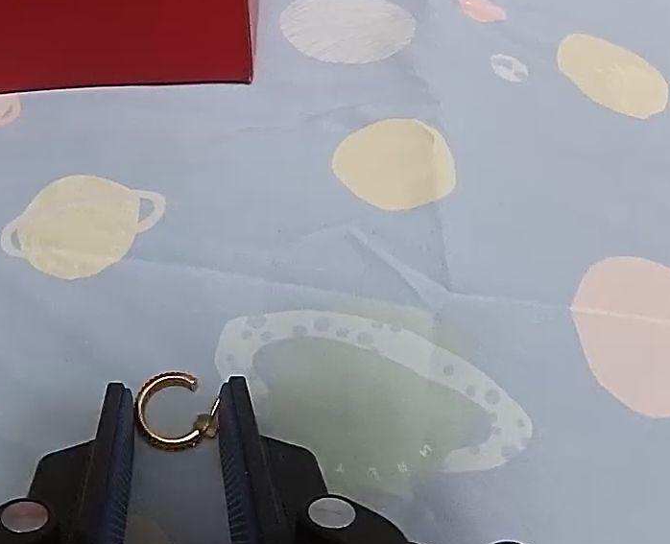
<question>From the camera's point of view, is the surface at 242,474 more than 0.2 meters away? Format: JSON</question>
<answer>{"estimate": false}</answer>
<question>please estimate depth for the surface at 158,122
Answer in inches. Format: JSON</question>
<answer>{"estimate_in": 6.7}</answer>
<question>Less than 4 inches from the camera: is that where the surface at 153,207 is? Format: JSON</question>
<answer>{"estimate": false}</answer>
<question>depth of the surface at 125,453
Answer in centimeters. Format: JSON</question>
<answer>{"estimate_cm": 9.8}</answer>
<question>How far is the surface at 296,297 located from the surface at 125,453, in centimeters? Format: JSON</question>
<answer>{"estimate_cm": 5.7}</answer>
